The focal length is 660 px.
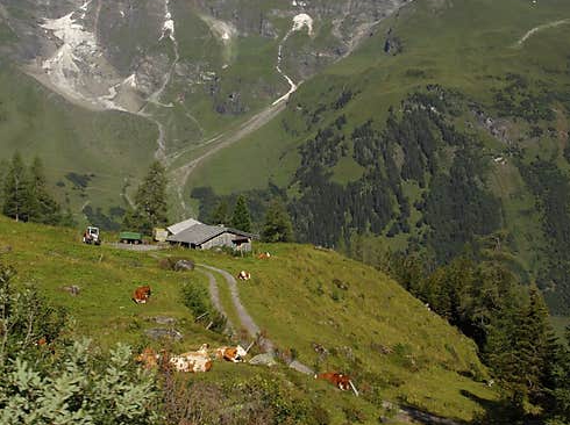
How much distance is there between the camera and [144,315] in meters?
38.3

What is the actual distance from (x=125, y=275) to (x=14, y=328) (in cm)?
3470

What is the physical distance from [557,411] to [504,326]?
43.2 m

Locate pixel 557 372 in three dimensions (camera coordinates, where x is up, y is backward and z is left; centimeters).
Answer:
(-683, -3137, -1161)

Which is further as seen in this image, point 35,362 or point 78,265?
point 78,265

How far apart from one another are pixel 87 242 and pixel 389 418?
39430 mm

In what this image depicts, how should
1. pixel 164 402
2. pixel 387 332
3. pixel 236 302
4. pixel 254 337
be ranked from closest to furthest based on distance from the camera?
pixel 164 402
pixel 254 337
pixel 236 302
pixel 387 332

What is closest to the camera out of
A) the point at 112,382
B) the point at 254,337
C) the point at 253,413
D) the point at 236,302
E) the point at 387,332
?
the point at 112,382

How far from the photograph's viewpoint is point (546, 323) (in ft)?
226

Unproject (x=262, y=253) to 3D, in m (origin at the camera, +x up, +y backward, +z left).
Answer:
(-4.61, -76.03, 2.73)

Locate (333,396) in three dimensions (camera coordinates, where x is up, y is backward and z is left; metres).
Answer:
(-10.11, -38.37, -2.50)

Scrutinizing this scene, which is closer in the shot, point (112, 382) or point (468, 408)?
point (112, 382)

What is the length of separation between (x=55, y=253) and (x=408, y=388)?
95.1 ft

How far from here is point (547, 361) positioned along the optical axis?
61.5 m

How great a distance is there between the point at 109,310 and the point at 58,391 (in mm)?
30134

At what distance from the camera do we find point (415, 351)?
64014 millimetres

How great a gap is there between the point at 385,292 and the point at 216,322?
1493 inches

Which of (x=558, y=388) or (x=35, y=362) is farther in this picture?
(x=558, y=388)

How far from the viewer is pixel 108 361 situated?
11.2 meters

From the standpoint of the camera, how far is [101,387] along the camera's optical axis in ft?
30.9

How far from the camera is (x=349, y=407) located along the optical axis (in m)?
37.9

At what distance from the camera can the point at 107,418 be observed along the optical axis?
30.5 feet

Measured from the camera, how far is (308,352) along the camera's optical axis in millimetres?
45455
